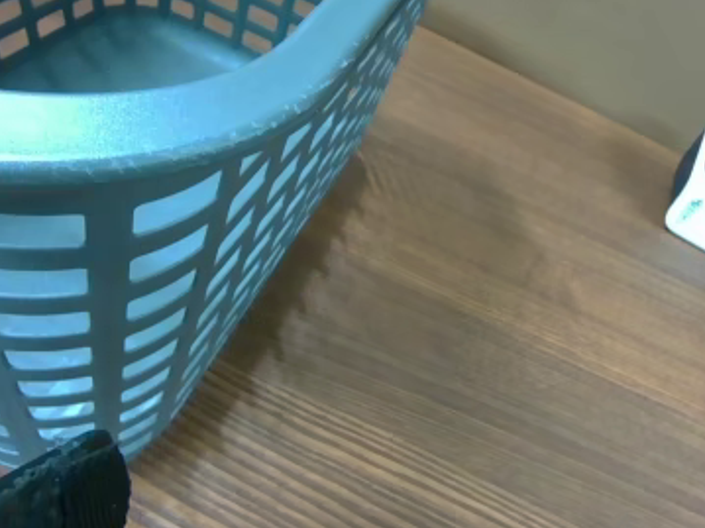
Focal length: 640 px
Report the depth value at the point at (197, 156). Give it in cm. 12
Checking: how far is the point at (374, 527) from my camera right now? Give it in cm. 36
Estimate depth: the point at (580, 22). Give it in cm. 67
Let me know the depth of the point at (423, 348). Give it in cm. 44
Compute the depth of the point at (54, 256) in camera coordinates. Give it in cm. 16
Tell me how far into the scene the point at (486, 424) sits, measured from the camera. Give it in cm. 42
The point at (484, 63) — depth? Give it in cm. 71
